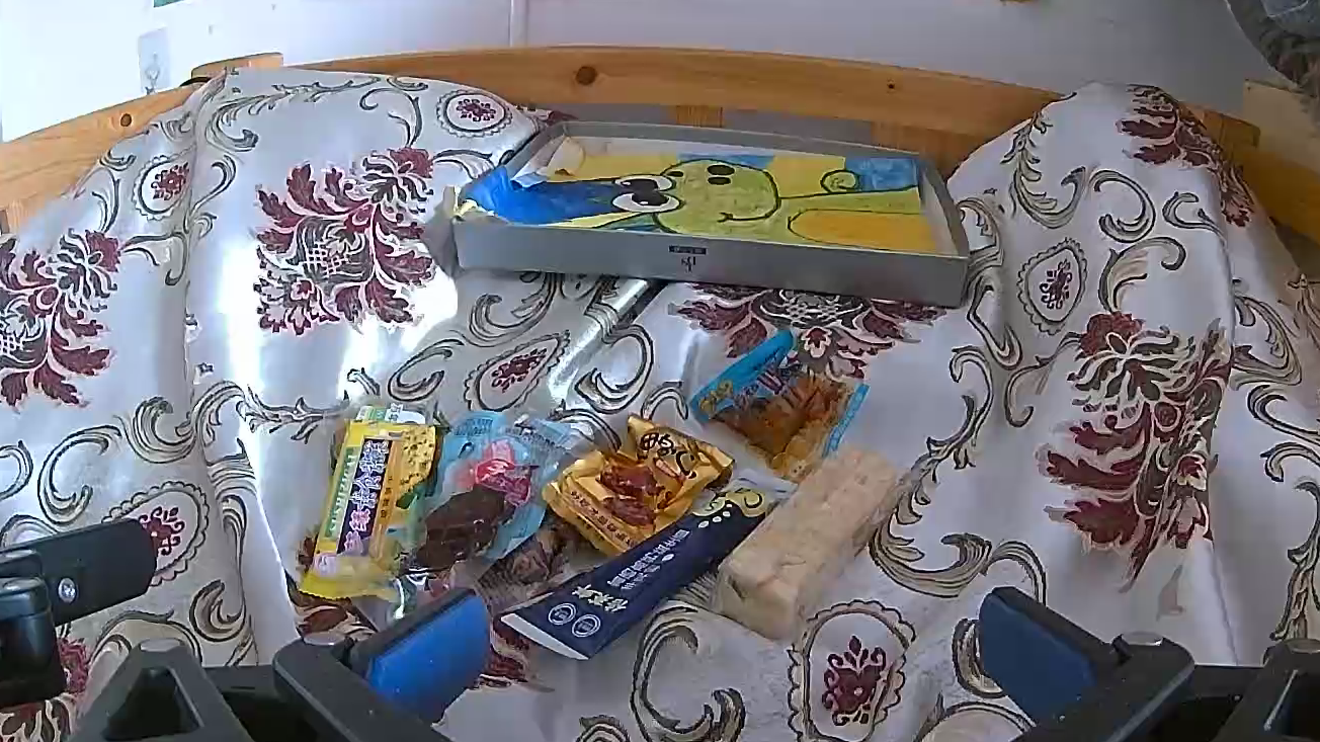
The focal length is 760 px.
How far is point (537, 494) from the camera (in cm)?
36.2
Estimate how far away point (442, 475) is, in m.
0.371
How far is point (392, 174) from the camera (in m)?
0.528
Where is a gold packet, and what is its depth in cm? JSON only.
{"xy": [621, 498], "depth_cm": 38.2}
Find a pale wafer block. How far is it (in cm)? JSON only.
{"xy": [806, 544], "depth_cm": 32.5}
